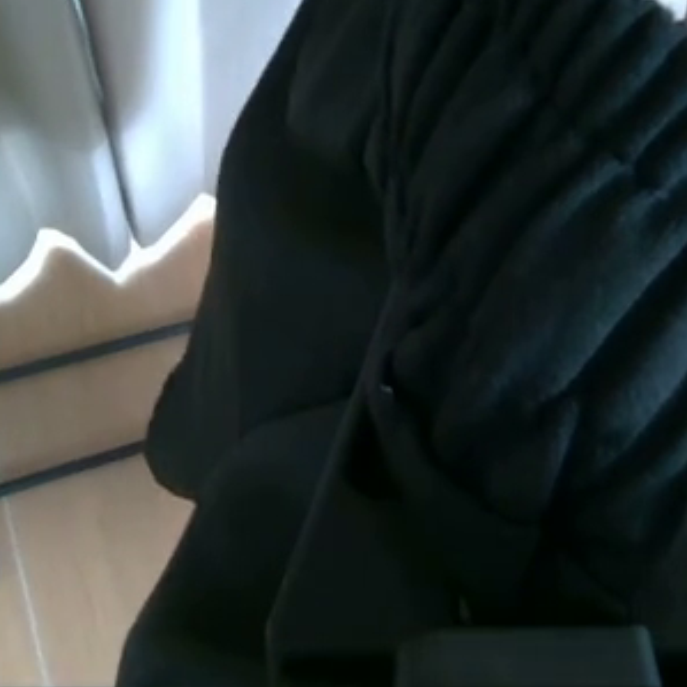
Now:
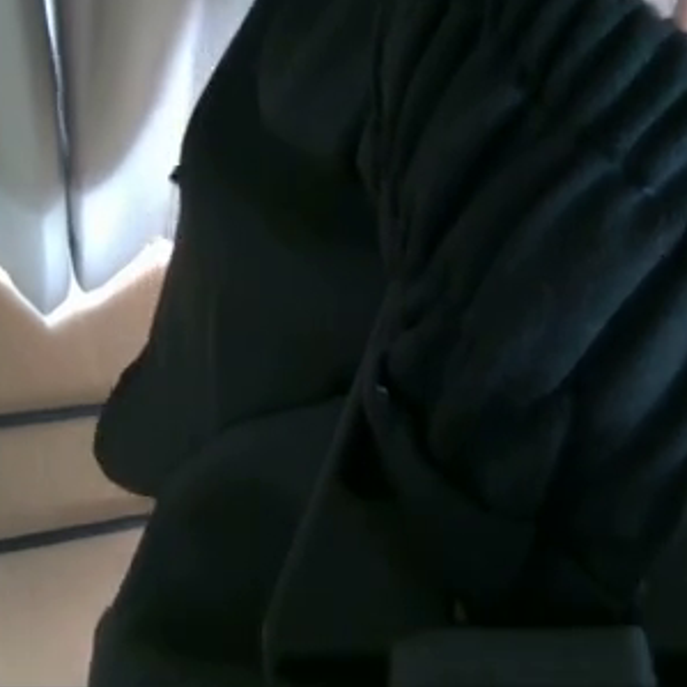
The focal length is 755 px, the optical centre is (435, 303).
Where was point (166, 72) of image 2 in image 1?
[171, 3]
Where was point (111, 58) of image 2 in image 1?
out of view
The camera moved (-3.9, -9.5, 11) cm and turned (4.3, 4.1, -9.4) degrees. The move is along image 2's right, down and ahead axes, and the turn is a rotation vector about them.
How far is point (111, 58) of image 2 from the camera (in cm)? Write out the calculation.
Same point in image 1: out of view, so can't triangulate
Depth ≈ 63.1 cm
